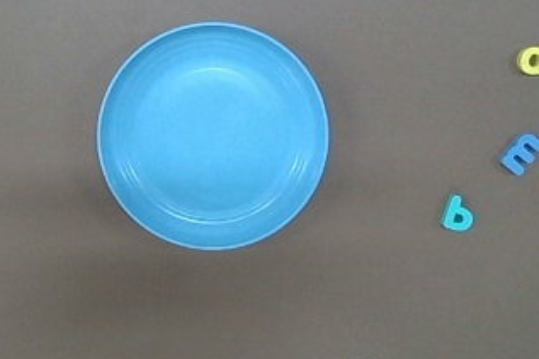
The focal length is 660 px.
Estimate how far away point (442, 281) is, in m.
0.610
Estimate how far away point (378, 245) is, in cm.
60.5
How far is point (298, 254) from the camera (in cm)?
60.5
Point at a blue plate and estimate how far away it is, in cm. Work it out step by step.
Location: (213, 136)
Endpoints: (96, 136), (329, 136)
Size in the image = 329 - 96 = 233 px
Actual size ~ 19.9 cm
Distance from the camera = focal length * actual size / size in the image = 660 * 19.9 / 233 = 56.4 cm
